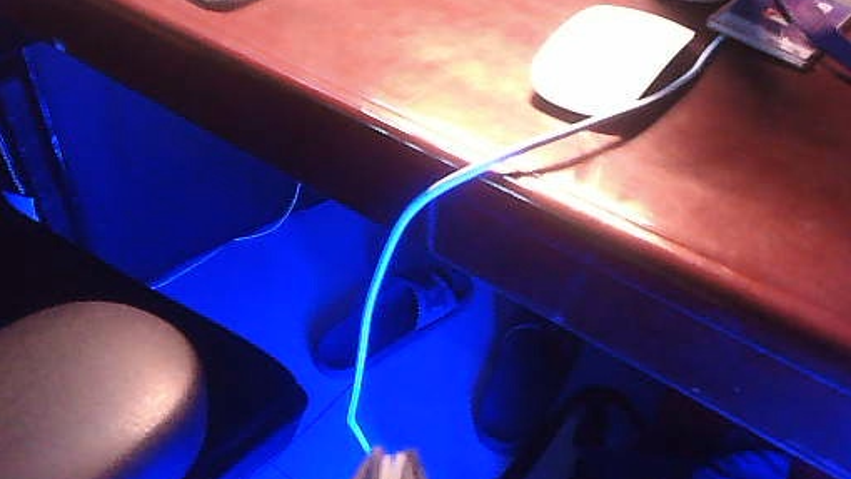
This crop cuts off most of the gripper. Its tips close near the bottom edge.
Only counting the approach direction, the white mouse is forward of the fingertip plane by 30.3 centimeters.
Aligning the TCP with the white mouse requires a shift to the right.
